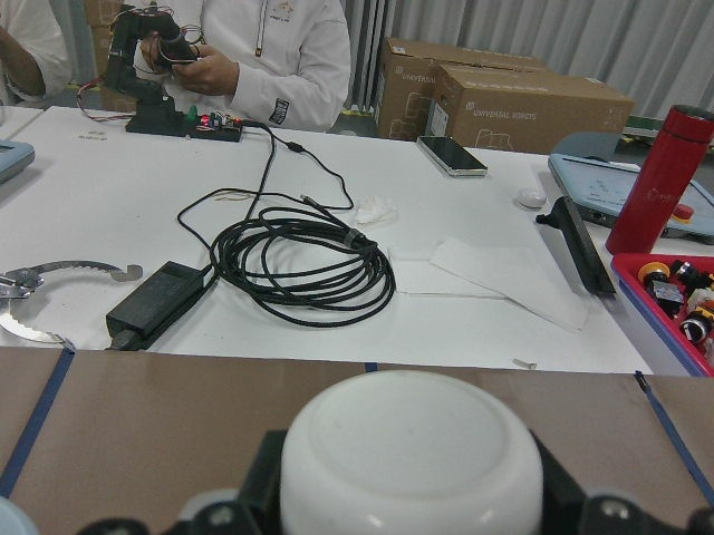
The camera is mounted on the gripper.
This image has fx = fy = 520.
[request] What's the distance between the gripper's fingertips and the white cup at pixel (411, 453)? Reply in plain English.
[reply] Something like 5.0 centimetres.
